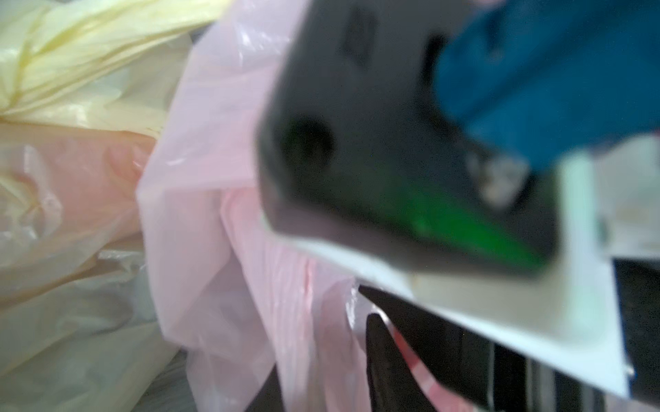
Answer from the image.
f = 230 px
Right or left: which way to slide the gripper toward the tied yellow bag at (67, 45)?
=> Left.
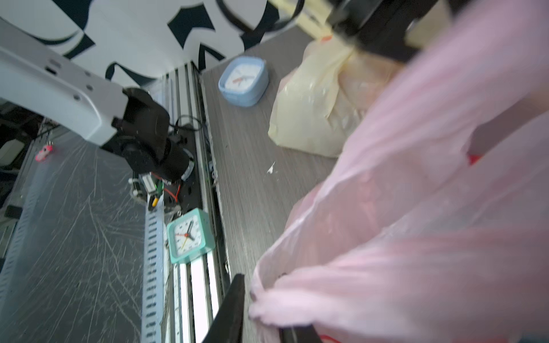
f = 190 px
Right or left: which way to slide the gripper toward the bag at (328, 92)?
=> Right.
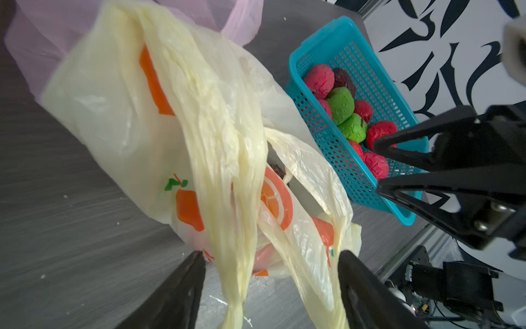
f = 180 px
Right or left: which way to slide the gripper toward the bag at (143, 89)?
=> Left.
